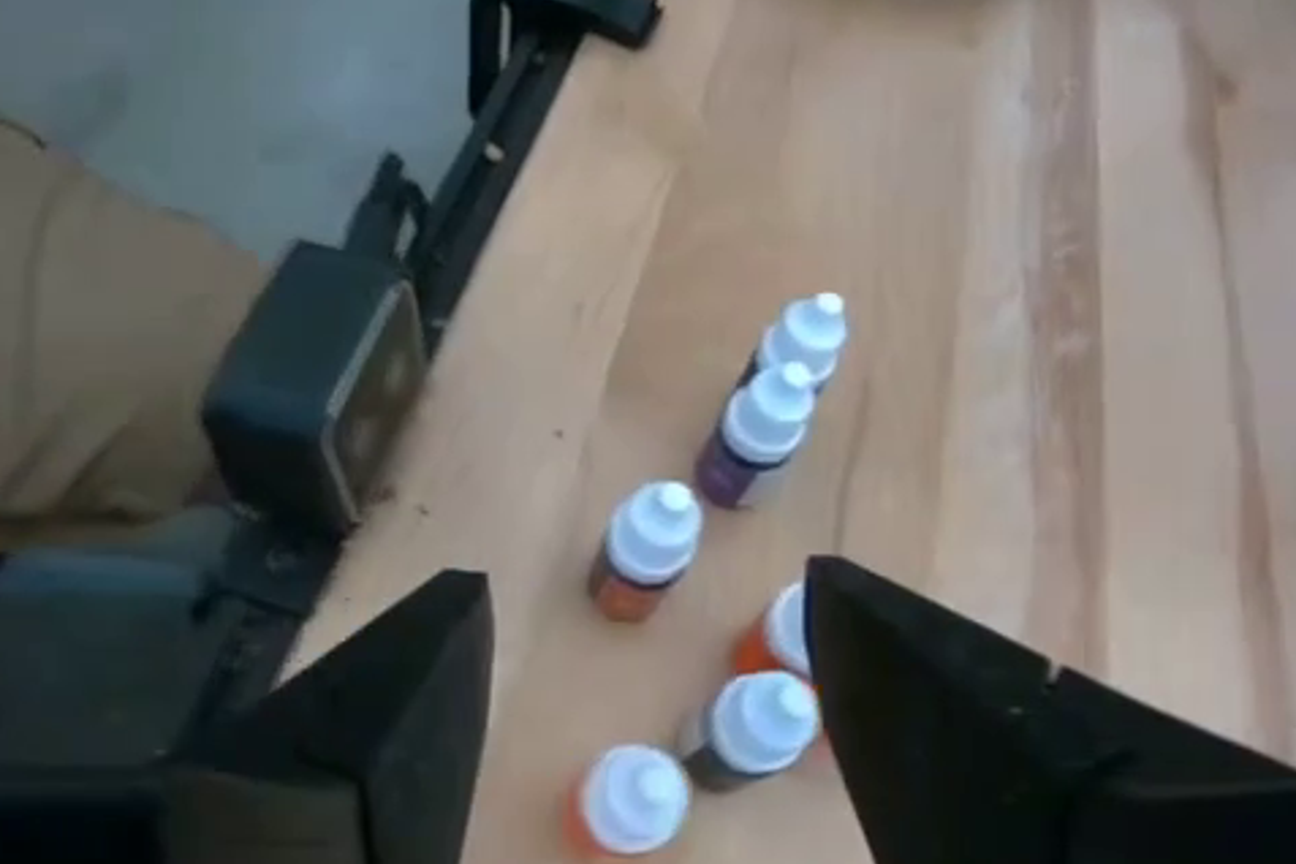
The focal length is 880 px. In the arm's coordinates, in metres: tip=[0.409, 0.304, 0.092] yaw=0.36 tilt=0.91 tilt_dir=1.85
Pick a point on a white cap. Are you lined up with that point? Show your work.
White cap: pixel (637, 783)
Spot straight below the gripper: (571, 751)
Gap right in the image: about 0.006 m
Gap up in the image: about -0.014 m
Image right, in the arm's axes = (cos(yaw), sin(yaw)) = (cos(0.36), sin(0.36)) = (0.936, 0.352)
Image up, in the arm's axes = (-sin(yaw), cos(yaw)) = (-0.352, 0.936)
Move = gap right * image right + gap up * image up = 0.006 * (0.936, 0.352) + (-0.014) * (-0.352, 0.936) = (0.011, -0.011) m
New position = tip + move = (0.409, 0.304) + (0.011, -0.011) = (0.420, 0.293) m
Distance to move = sqrt(0.011^2 + (-0.011)^2) = 0.016 m
Lined up (within 0.02 m)? 0.016 < 0.02, so yes
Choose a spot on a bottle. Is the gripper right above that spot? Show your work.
Bottle: pixel (645, 555)
Spot straight below the gripper: (571, 751)
Gap right in the image: about 0.010 m
Gap up in the image: about 0.030 m
Image right, in the arm's axes = (cos(yaw), sin(yaw)) = (cos(0.36), sin(0.36)) = (0.936, 0.352)
Image up, in the arm's axes = (-sin(yaw), cos(yaw)) = (-0.352, 0.936)
Move = gap right * image right + gap up * image up = 0.010 * (0.936, 0.352) + 0.030 * (-0.352, 0.936) = (-0.001, 0.032) m
New position = tip + move = (0.409, 0.304) + (-0.001, 0.032) = (0.408, 0.336) m
Distance to move = sqrt((-0.001)^2 + 0.032^2) = 0.032 m
Lined up (within 0.02 m)? 0.032 >= 0.02, so no
